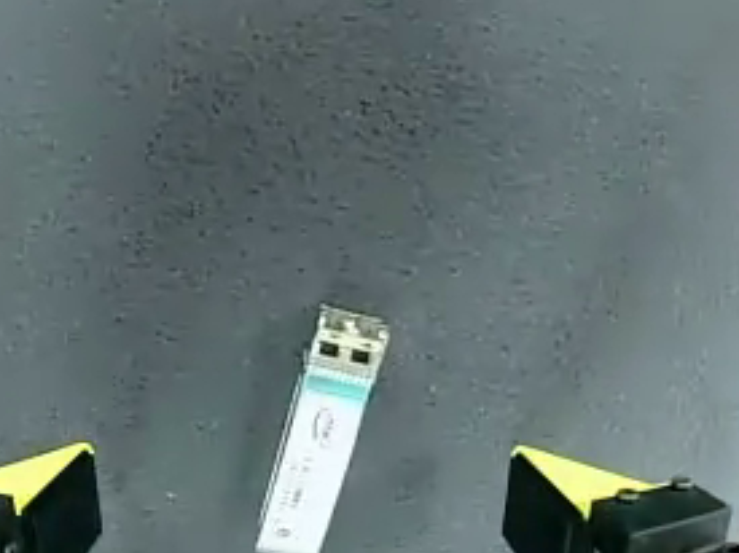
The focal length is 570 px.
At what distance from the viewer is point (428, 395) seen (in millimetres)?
113

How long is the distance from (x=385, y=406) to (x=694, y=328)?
78mm

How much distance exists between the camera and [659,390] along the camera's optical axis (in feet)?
0.400

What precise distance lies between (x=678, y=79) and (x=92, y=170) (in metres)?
0.134

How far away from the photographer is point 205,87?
10.2 cm

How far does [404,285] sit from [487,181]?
0.027 meters

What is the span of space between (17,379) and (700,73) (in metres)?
0.173

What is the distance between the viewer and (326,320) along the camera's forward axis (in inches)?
4.12

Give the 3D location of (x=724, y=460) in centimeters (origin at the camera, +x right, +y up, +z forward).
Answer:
(9.9, -5.1, 12.9)

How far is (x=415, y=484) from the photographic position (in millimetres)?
115

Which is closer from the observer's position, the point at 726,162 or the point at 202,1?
the point at 202,1

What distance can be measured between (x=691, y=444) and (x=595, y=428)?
1.34 inches

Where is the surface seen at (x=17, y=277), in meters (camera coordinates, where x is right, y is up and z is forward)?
(-0.071, -0.001, 0.099)

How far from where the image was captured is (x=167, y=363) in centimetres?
10.5

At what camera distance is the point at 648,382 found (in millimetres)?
121

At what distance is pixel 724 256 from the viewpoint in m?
0.122

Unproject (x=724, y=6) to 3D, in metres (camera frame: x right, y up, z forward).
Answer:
(0.099, 0.070, 0.118)

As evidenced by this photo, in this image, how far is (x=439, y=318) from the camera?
11.2cm

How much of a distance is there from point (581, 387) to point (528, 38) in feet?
0.250
